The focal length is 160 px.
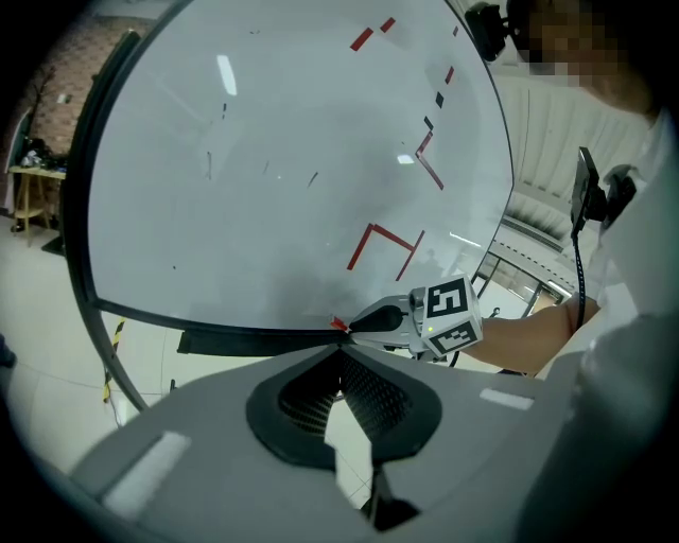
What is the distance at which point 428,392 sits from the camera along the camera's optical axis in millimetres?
46

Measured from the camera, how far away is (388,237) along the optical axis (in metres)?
0.27

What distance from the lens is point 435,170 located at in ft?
0.82

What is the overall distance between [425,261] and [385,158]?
0.885 ft

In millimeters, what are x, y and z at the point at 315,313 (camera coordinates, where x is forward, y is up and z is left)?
(274, -77, 42)

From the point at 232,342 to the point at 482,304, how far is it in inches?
229.31

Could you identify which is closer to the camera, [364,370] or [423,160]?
[364,370]

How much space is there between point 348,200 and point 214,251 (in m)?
0.18

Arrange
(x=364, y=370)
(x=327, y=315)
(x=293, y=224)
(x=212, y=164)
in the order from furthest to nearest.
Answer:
(x=327, y=315), (x=293, y=224), (x=212, y=164), (x=364, y=370)

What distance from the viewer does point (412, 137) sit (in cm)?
19.9

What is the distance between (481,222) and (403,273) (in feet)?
1.43

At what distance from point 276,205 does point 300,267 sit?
89 millimetres

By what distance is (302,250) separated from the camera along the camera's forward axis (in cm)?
20.9

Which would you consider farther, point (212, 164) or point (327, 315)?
point (327, 315)

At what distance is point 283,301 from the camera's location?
0.23m

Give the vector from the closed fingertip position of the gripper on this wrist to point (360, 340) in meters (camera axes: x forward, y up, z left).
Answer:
(0.140, -0.065, -0.026)

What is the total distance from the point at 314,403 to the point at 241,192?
0.19m

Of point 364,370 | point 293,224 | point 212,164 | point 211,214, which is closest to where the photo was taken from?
point 364,370

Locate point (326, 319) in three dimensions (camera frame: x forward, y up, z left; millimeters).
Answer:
(295, -95, 25)

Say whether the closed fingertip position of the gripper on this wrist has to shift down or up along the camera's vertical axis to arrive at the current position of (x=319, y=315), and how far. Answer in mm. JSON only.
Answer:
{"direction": "down", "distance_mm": 30}

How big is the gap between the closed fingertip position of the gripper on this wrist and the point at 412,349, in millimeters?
135

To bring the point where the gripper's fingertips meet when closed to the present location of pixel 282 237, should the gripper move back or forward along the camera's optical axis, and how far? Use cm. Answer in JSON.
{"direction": "forward", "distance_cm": 7.8}

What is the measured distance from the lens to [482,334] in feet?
0.51

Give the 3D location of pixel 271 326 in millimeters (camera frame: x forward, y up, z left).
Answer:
(240, -92, 111)

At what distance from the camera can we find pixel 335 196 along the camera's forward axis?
195mm

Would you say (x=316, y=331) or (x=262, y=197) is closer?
(x=262, y=197)

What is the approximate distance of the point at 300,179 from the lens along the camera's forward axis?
166 millimetres
